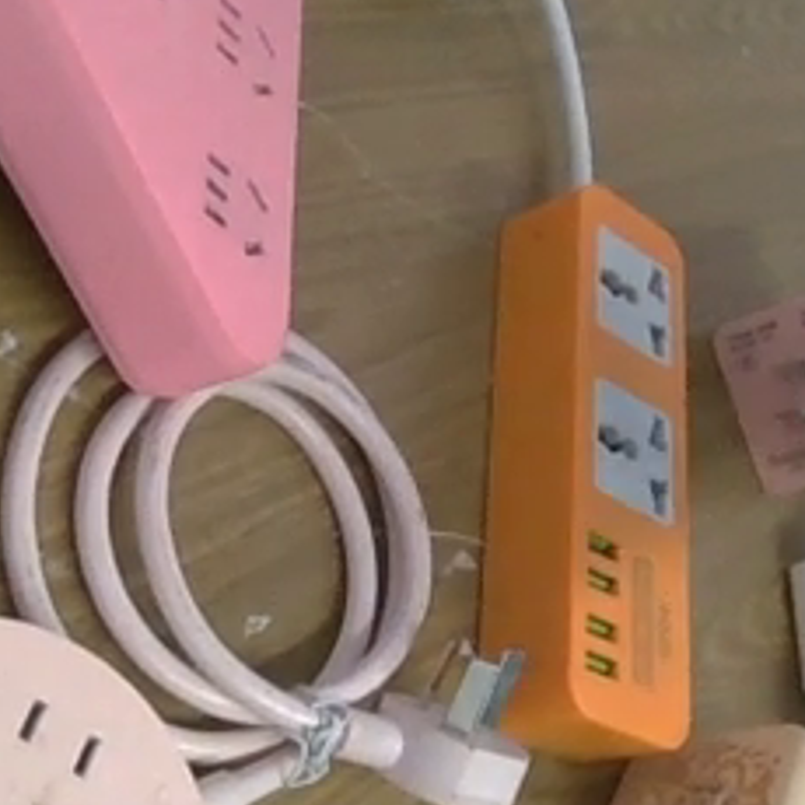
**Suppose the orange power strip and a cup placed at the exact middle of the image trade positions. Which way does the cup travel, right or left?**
right

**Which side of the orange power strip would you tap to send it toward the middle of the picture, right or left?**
right

